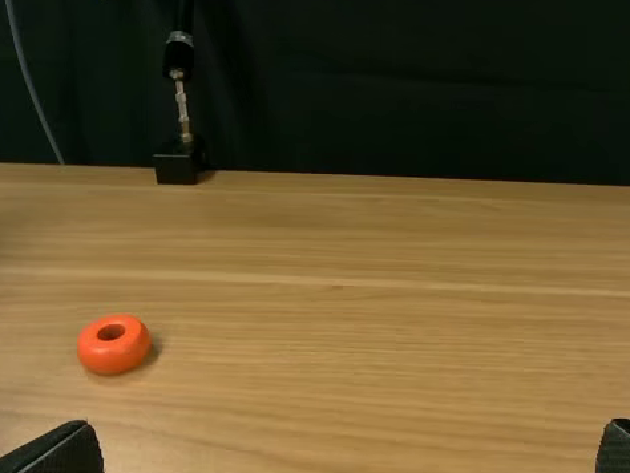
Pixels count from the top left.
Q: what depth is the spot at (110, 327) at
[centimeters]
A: 34.1 centimeters.
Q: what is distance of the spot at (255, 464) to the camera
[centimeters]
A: 26.6 centimeters.
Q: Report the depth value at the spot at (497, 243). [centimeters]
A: 46.9 centimeters.
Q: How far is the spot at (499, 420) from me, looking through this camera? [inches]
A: 11.3 inches.
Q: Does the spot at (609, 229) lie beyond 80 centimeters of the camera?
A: Nope.
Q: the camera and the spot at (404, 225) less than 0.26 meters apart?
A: Nope.
